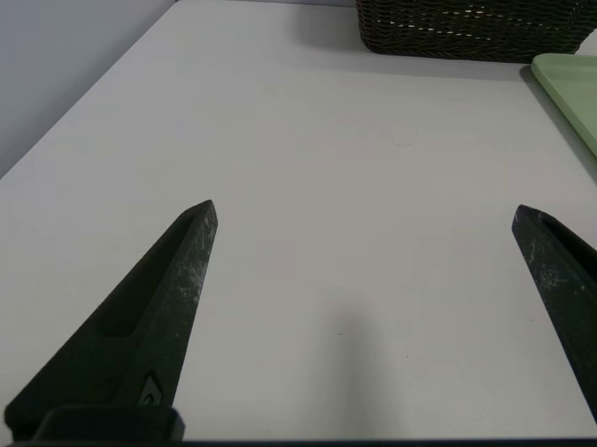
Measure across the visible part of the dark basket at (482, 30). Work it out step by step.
Physical size: about 23.5 cm
Edges: (360, 31), (591, 31)
Size in pixels = 591 - 360 = 231 px
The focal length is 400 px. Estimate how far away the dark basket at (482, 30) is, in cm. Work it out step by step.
Depth = focal length * physical size / size in pixels = 400 * 23.5 / 231 = 40.7 cm
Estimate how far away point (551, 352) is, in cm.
19.0
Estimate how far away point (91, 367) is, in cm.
6.7
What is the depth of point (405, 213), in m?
0.256
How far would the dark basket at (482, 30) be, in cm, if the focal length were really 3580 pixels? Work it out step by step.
Depth = focal length * physical size / size in pixels = 3580 * 23.5 / 231 = 364.2 cm
